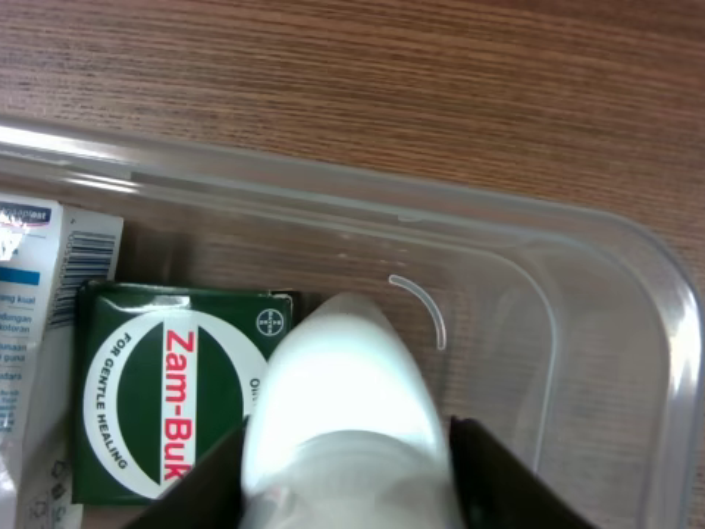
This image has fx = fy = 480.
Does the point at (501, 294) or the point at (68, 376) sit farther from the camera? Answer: point at (501, 294)
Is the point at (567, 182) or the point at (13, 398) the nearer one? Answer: point at (13, 398)
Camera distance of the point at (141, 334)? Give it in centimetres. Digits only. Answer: 13.5
